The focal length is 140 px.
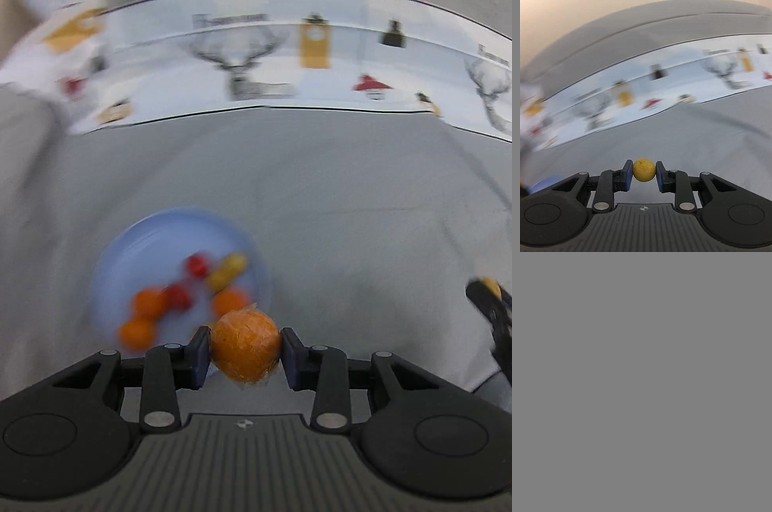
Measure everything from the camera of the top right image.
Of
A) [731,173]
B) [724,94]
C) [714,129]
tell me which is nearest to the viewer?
[731,173]

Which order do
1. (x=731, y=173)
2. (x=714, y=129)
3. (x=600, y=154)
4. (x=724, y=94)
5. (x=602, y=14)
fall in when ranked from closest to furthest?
(x=731, y=173) → (x=714, y=129) → (x=600, y=154) → (x=724, y=94) → (x=602, y=14)

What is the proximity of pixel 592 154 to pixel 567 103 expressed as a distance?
32.7 centimetres

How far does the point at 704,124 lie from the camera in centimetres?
39.0

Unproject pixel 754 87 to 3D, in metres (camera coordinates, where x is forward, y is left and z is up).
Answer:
(0.479, -0.465, 0.171)

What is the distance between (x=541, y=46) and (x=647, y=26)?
0.618 metres

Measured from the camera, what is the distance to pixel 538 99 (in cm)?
53.9

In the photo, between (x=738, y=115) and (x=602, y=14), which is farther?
(x=602, y=14)

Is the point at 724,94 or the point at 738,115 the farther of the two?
the point at 724,94

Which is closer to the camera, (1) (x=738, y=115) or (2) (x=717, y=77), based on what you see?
(1) (x=738, y=115)

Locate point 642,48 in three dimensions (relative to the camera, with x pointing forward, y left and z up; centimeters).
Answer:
(53.0, 1.3, 31.4)

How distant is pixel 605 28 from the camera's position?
0.493 meters

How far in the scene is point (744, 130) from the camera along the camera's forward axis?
0.319 meters

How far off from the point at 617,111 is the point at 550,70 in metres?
0.386

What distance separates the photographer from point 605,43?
51.6 cm

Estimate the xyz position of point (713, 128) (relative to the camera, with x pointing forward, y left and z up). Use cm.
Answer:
(36.6, -18.4, -0.6)

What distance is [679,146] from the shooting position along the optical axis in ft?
1.172

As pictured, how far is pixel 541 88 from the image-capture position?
21.56 inches

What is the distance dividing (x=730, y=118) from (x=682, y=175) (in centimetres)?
36.4

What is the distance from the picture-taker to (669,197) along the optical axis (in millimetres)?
248

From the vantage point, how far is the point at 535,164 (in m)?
0.444

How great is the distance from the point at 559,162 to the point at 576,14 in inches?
28.64

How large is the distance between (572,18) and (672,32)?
20.82 inches
